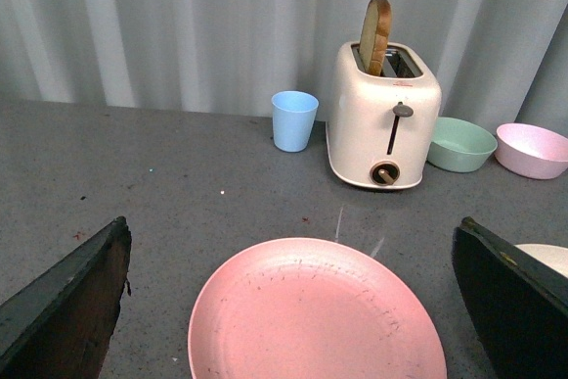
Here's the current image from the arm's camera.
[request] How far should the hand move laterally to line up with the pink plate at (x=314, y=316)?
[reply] 5.2cm to the right, more or less.
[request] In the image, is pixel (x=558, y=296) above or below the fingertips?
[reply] Pixel (x=558, y=296) appears below the fingertips in the image.
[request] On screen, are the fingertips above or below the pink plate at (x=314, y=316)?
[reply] In the photo, the fingertips are above the pink plate at (x=314, y=316).
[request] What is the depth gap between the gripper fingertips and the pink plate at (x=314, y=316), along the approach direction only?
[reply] 18.0cm forward.
